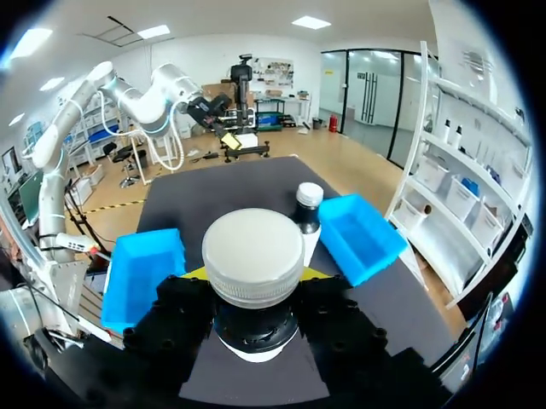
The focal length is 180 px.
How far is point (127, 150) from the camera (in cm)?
201.2
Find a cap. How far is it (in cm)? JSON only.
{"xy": [310, 195], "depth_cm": 26.5}
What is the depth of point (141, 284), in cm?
30.2
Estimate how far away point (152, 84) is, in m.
0.39
